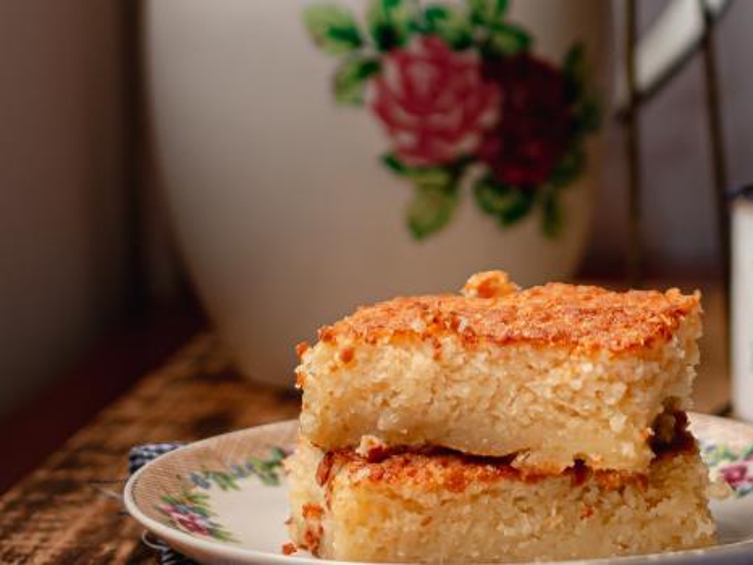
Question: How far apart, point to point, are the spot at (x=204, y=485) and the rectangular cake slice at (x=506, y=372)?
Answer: 9.1 centimeters.

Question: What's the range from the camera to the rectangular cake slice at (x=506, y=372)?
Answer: 53.0 centimeters.

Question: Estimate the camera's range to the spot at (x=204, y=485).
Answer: 57.2 centimeters.

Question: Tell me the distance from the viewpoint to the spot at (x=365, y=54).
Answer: 72.1 centimeters.

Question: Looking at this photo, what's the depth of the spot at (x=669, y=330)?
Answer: 53.4 centimeters.

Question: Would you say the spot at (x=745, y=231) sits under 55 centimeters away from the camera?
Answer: No.

